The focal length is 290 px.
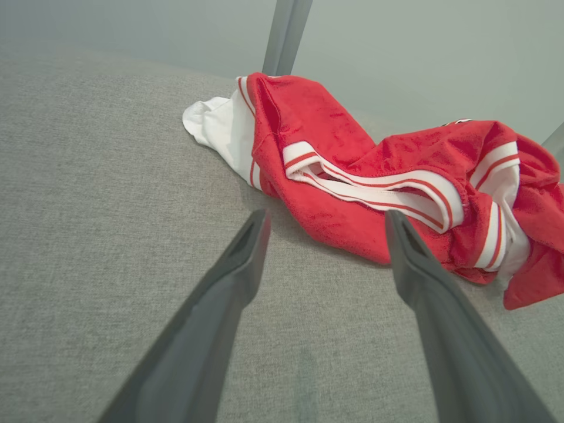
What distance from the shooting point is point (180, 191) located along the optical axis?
211 millimetres

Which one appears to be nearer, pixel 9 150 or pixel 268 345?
pixel 268 345

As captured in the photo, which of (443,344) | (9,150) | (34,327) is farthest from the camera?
(9,150)

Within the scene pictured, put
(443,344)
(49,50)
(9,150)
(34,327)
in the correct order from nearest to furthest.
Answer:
(443,344)
(34,327)
(9,150)
(49,50)

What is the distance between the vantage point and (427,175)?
0.671ft

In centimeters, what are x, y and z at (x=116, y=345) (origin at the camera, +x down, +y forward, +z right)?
(6.4, 14.5, -7.8)

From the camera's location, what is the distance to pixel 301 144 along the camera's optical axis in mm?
191

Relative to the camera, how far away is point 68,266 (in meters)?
0.162

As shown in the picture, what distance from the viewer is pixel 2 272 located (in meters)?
0.152

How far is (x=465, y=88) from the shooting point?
689 mm

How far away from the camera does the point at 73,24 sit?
0.518 m

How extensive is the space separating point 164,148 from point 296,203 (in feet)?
0.397

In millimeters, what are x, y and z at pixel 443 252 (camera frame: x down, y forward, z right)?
(34, 217, 129)

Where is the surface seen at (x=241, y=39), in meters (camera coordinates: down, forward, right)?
(-0.340, 0.565, -0.080)

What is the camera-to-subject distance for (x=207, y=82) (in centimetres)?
32.4

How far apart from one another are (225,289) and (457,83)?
2.753ft

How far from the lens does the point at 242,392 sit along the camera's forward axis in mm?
146

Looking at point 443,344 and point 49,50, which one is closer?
point 443,344

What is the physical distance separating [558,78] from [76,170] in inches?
42.53

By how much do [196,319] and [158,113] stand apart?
0.239 meters

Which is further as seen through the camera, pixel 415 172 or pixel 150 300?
pixel 415 172

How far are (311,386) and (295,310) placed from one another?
0.041m

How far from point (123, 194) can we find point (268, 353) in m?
0.136
